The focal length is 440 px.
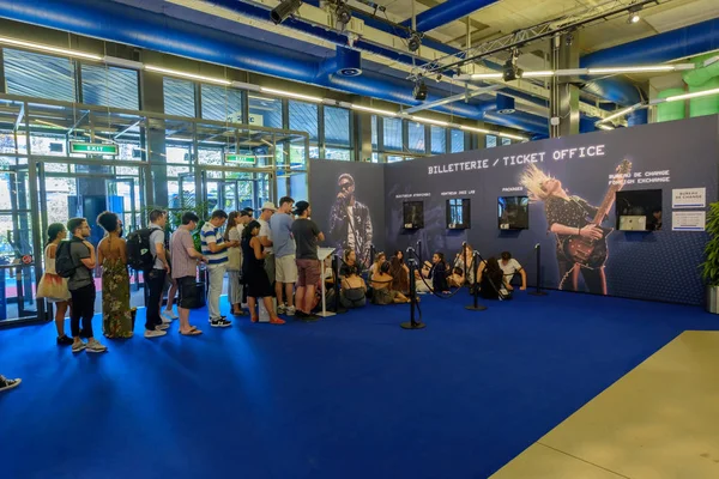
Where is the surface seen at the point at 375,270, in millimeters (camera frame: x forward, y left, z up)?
(7410, -274, -518)

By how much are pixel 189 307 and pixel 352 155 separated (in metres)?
9.02

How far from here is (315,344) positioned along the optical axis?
4910 millimetres

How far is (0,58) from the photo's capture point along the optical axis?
25.5 feet

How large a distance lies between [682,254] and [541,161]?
2735mm

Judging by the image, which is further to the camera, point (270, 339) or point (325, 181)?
point (325, 181)

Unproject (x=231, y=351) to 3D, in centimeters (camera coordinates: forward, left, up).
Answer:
(472, 138, -121)

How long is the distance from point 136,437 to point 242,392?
0.88 meters

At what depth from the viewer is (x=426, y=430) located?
2934mm

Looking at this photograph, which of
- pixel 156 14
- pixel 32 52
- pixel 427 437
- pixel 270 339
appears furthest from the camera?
pixel 32 52

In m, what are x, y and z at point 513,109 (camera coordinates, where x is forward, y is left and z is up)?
(12.15, -4.28, 3.62)

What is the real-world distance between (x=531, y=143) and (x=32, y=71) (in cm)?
945

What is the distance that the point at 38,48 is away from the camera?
7.09 meters

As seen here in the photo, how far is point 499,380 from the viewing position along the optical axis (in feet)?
12.4

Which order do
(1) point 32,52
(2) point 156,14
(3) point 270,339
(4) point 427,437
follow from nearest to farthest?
(4) point 427,437, (3) point 270,339, (2) point 156,14, (1) point 32,52

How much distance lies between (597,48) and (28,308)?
13.1m

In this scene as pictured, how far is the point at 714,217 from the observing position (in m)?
5.98

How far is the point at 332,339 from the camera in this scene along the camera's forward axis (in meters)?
5.09

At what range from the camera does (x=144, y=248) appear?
17.4 ft

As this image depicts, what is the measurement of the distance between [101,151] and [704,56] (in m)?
13.4

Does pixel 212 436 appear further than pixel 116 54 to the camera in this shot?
No

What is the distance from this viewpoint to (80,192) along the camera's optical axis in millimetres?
7285
